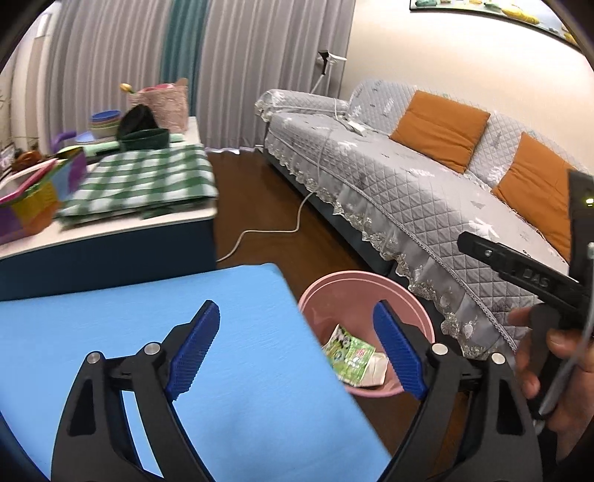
<question>Give the depth of the point at (183, 352) relative to the camera. Tell me briefly.</question>
<answer>The point at (183, 352) appears at a camera distance of 7.3 centimeters.</answer>
<question>What's the distance to the point at (141, 277) from the camera position? Tell me briefly.</question>
<answer>In camera coordinates, the point at (141, 277) has a depth of 27.8 centimeters.</answer>
<question>What's the distance from my viewpoint to the point at (271, 417)? Tell me briefly.</question>
<answer>The point at (271, 417) lies at roughly 18.3 centimeters from the camera.</answer>
